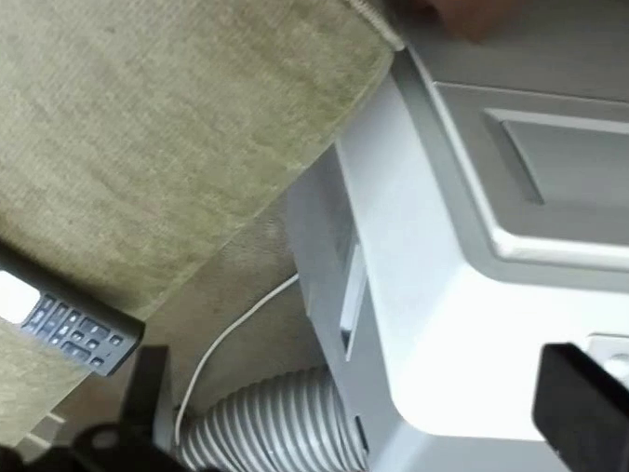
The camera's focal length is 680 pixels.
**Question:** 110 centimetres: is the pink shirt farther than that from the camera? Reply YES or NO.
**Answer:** I don't see any pink shirt in this image.

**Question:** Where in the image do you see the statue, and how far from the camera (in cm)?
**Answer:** This photo doesn't show any statue.

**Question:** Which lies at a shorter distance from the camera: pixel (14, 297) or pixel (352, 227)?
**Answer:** Pixel (14, 297).

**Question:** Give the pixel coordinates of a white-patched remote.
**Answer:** (7, 295)

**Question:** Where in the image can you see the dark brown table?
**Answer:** I can't find the dark brown table in this picture.

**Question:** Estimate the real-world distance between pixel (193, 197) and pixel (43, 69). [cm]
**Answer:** 12.3 centimetres.

